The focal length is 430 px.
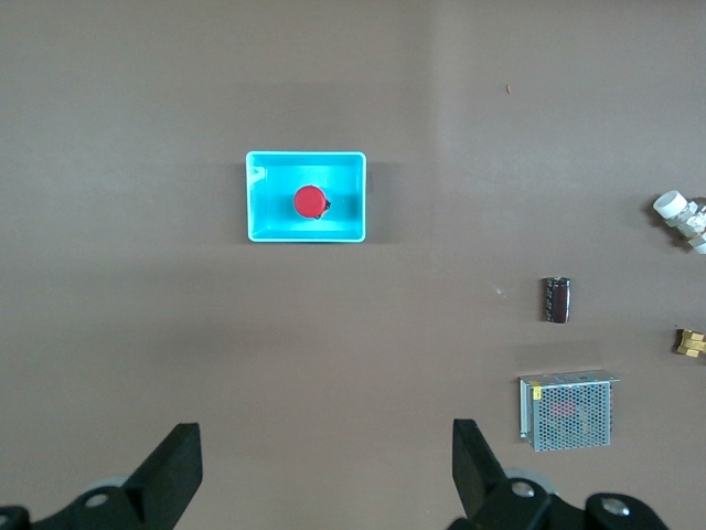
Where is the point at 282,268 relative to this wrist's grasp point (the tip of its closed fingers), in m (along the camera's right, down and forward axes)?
(-0.093, -0.064, 0.437)

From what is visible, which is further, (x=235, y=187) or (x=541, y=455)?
(x=541, y=455)

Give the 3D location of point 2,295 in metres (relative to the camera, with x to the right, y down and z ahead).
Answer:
(-0.504, 0.036, 0.604)

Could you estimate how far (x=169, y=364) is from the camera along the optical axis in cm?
62.0

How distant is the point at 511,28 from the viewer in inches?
21.91

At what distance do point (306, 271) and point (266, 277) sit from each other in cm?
5.7

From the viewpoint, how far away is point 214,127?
1.880ft

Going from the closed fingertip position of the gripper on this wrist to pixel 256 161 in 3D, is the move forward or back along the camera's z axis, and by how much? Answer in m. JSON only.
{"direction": "forward", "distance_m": 0.369}

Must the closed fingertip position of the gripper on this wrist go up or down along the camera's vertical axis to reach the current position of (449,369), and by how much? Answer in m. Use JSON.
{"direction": "down", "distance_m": 0.083}

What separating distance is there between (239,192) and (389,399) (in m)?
0.366

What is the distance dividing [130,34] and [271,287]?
0.380 m

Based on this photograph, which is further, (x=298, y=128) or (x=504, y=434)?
(x=504, y=434)

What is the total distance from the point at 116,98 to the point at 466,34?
47.2cm

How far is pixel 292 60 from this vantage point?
561 millimetres

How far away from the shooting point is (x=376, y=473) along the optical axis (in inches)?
25.51

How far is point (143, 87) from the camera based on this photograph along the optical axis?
56.4 centimetres

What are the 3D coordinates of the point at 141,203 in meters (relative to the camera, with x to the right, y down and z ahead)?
(-0.296, -0.091, 0.587)

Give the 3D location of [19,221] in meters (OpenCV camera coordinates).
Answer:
(-0.468, -0.067, 0.588)

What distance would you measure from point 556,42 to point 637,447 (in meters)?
0.599

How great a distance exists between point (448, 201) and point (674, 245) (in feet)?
1.080

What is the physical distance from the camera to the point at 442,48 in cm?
56.0

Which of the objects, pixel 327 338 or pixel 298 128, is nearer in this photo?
pixel 298 128

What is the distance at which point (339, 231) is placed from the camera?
23.07 inches

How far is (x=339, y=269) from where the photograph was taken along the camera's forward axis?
0.603 m

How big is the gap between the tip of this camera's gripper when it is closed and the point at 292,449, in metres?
0.527
